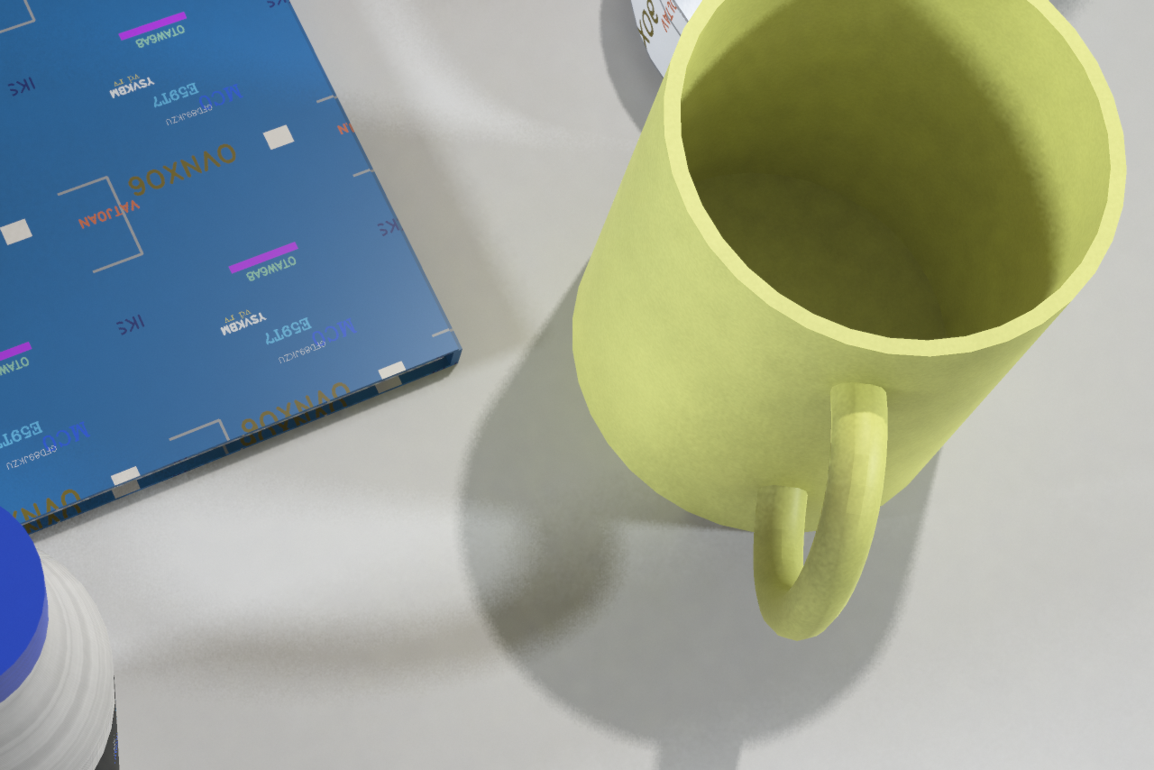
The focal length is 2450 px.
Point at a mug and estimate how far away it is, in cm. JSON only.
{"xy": [858, 226], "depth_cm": 53.8}
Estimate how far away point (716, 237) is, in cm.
42.3
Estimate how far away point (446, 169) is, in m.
0.532
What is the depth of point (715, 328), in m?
0.440
